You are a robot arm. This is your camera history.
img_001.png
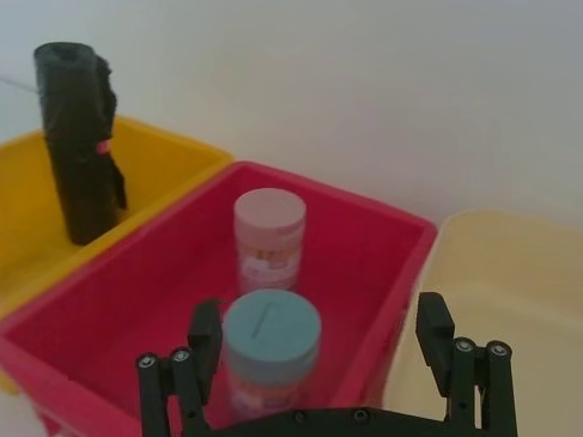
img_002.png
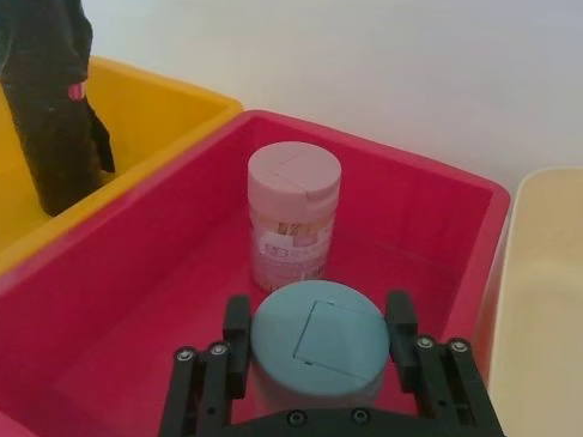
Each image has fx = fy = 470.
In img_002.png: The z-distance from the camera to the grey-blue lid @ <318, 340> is 16.3 cm.
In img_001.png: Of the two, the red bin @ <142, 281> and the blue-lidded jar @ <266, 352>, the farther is the red bin.
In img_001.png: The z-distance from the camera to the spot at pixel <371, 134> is 44.6 cm.
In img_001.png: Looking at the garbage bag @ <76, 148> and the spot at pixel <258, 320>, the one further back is the garbage bag @ <76, 148>.
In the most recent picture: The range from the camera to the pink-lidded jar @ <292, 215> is 24.0 cm.
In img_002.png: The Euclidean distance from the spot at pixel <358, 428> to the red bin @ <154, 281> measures 19.5 cm.
